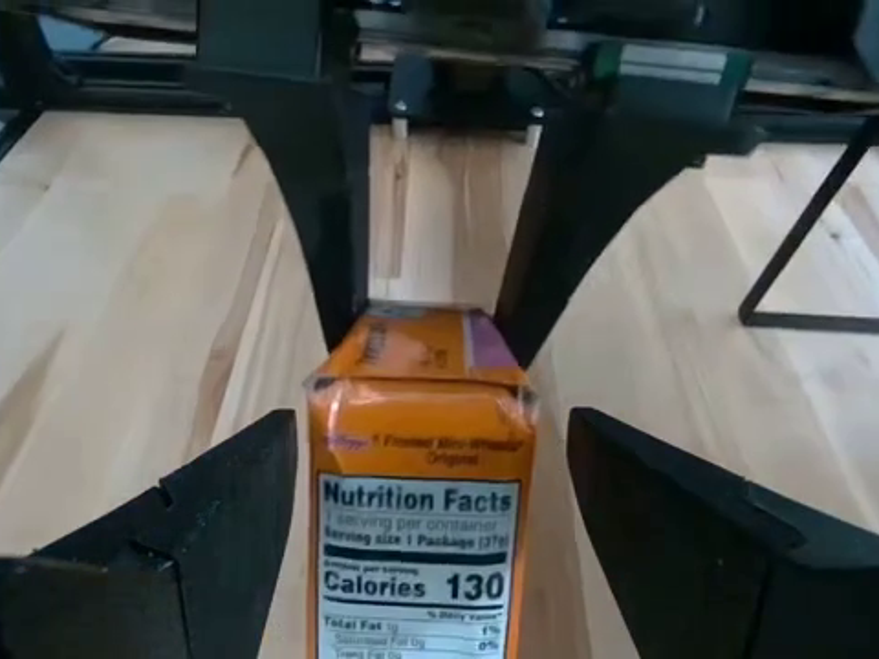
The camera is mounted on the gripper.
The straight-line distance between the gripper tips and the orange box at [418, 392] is 1 cm.
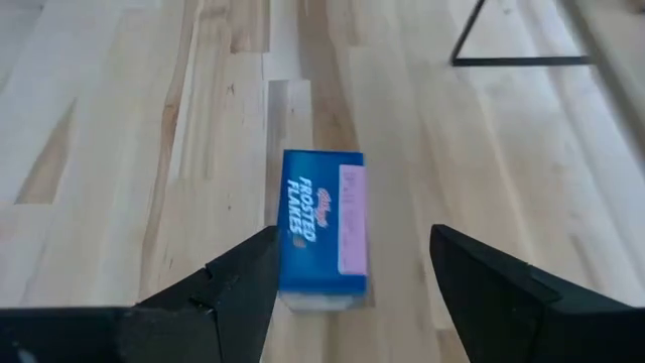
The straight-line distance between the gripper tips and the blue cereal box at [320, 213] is 5 cm.
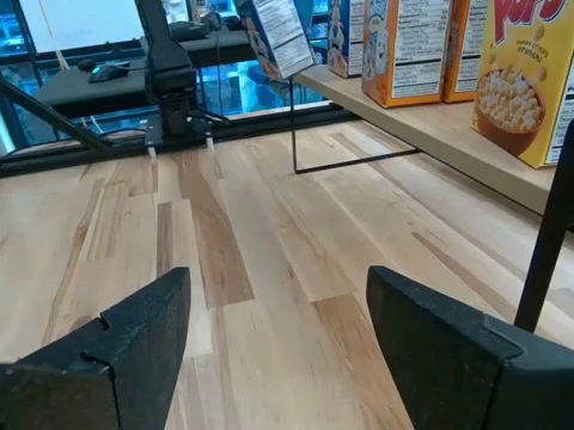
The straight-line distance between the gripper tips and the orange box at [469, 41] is 25 cm.
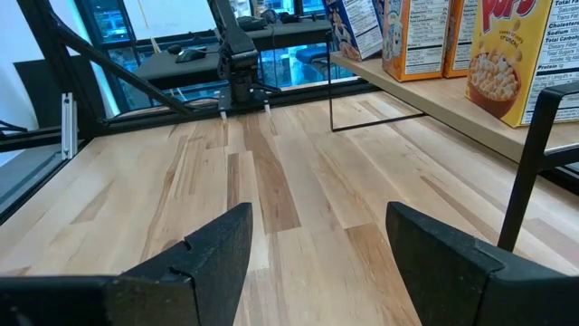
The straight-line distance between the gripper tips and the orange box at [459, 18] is 25 cm.
